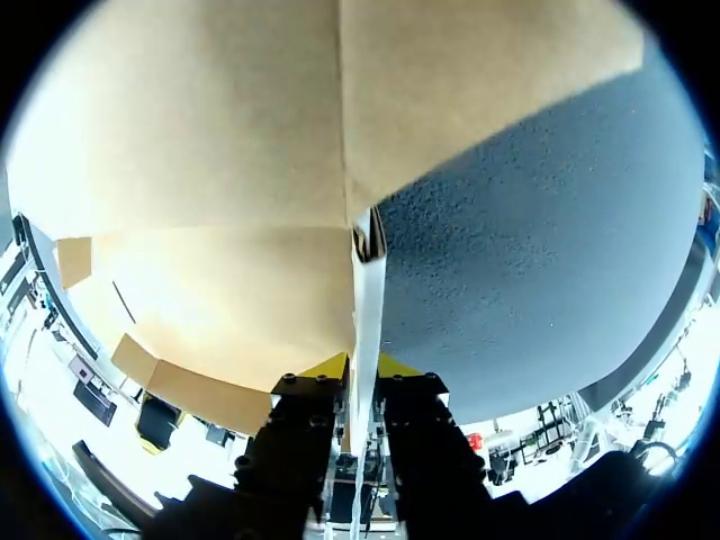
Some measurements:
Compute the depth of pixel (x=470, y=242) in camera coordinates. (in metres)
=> It's about 0.083 m away.
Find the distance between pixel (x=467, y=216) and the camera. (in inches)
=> The depth is 3.1 in.
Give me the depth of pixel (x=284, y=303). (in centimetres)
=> Its depth is about 9.7 cm.
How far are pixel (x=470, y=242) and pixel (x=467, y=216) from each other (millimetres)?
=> Roughly 11 mm.
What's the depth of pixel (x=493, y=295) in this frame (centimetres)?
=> About 9.7 cm from the camera.
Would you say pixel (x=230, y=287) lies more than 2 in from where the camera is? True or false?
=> true
